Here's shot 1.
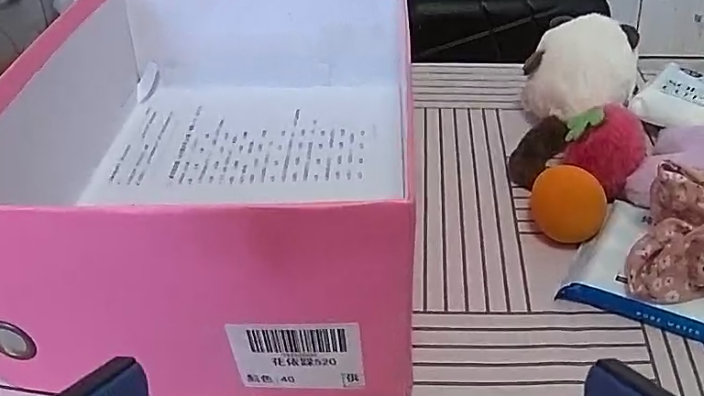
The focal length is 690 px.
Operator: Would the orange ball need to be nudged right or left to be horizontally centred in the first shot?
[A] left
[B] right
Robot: A
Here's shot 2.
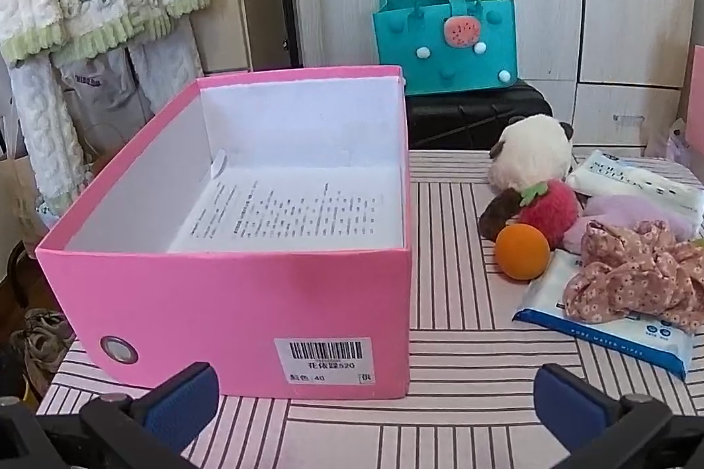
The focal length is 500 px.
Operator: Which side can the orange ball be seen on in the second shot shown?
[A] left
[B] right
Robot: B
